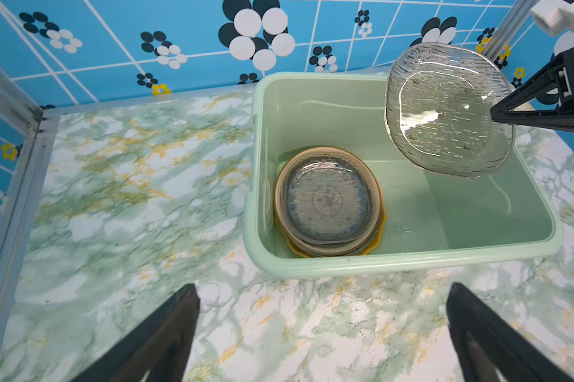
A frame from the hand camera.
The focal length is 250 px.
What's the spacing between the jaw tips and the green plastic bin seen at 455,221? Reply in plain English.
The gap between the jaw tips and the green plastic bin seen at 455,221 is about 43.2 centimetres.
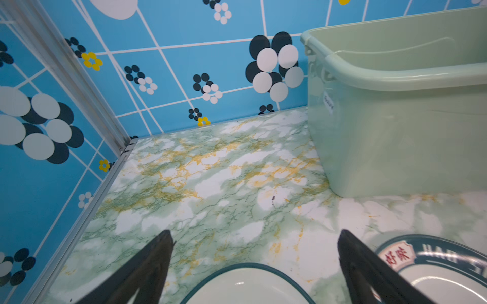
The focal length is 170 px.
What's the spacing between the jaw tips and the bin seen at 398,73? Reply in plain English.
The gap between the jaw tips and the bin seen at 398,73 is about 16.9 centimetres.
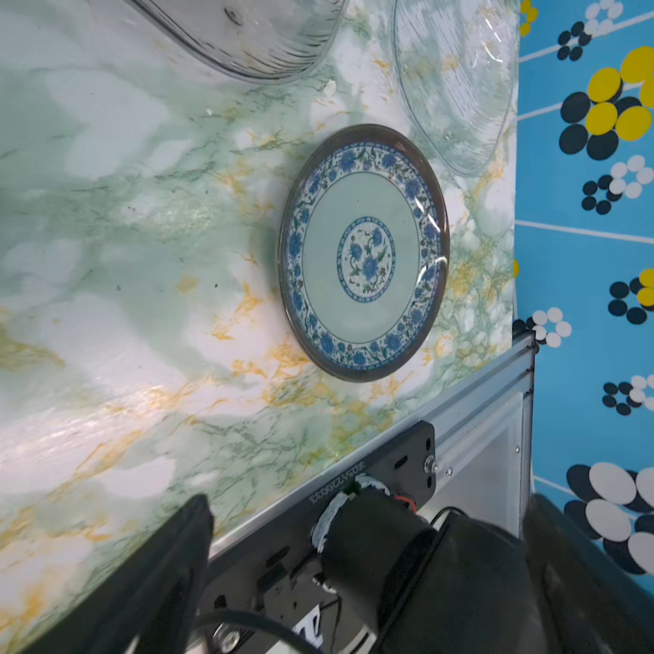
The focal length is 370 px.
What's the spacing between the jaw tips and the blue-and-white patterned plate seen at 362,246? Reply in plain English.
The gap between the jaw tips and the blue-and-white patterned plate seen at 362,246 is about 17.7 centimetres.
